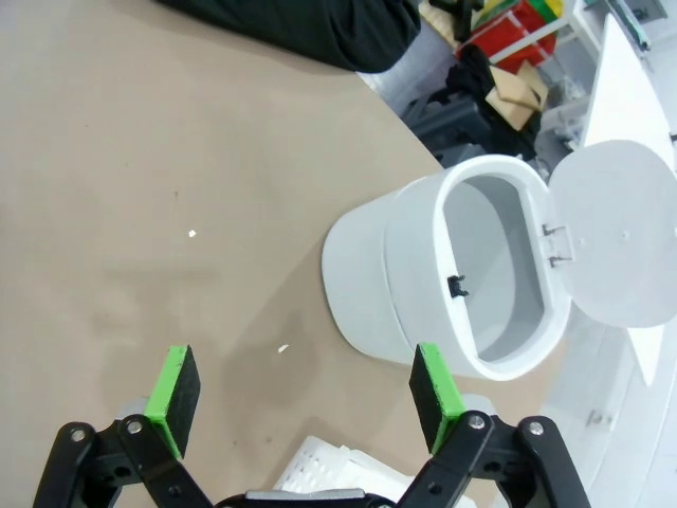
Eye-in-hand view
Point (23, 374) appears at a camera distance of 19.3 cm.
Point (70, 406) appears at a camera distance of 20.6 cm.
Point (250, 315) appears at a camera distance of 27.5 cm.
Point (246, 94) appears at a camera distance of 28.9 cm.
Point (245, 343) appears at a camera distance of 27.1 cm.
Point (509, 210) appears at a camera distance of 26.0 cm.
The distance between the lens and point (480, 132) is 118.7 cm.
